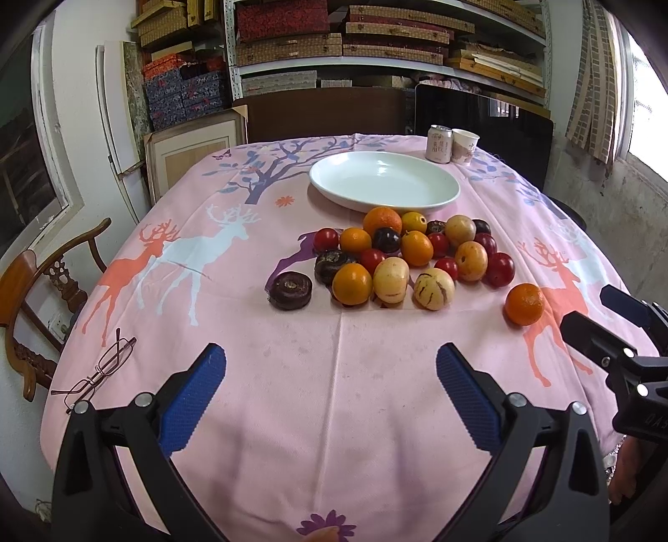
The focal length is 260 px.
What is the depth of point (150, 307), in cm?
23.5
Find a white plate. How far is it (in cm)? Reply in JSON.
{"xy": [363, 181], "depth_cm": 43.5}
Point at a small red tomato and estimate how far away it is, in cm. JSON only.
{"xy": [439, 242], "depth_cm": 27.9}
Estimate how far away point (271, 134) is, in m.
1.14
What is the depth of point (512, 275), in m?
0.23
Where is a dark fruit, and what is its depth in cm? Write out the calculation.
Pixel: (291, 288)
Endpoints: (269, 288), (311, 293)
Span in pixels = √((311 − 269)² + (293 − 288)²) = 42 px
Physical span ≈ 4.0 cm
Depth = focal length × physical span ÷ span in pixels = 260 × 4.0 ÷ 42 = 24.8 cm
